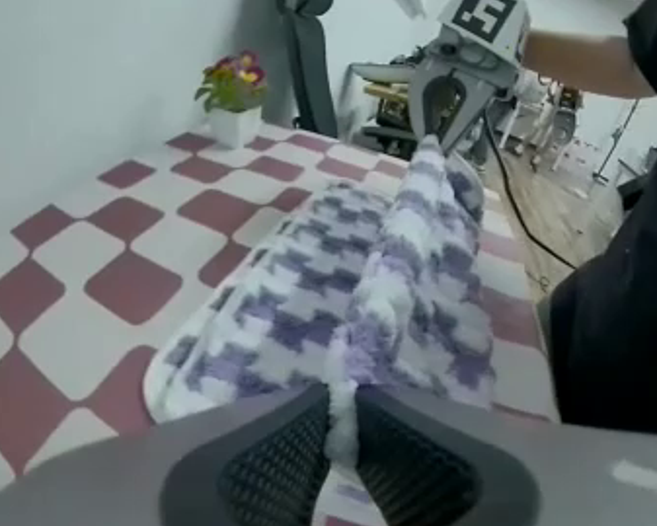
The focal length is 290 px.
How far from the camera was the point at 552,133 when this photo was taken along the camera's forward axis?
300.1cm

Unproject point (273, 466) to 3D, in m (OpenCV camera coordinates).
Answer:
(-0.015, 0.058, 0.074)

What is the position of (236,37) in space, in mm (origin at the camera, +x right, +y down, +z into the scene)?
(-220, -525, 563)

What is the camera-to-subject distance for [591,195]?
3093 millimetres

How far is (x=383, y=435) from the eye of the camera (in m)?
0.089

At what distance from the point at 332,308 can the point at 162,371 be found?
0.137 m

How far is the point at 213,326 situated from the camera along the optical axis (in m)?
0.211

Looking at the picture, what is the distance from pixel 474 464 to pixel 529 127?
181.41 inches

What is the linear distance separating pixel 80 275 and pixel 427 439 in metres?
0.311

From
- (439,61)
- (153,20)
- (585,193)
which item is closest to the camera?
(439,61)

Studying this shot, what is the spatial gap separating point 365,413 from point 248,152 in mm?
464

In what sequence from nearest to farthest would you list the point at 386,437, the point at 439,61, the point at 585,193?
the point at 386,437 < the point at 439,61 < the point at 585,193

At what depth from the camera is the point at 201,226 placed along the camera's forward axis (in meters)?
0.316

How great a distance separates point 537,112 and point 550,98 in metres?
0.264

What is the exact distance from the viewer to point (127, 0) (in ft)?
0.961

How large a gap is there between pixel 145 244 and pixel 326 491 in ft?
0.904

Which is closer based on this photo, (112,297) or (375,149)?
(112,297)

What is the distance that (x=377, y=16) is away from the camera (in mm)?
1531

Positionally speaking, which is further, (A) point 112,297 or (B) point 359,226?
(B) point 359,226

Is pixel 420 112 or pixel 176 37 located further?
pixel 176 37

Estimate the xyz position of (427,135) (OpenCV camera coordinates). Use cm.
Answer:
(11.4, -14.5, 30.6)

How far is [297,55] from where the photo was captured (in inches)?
20.46

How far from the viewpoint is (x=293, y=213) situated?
0.361 meters
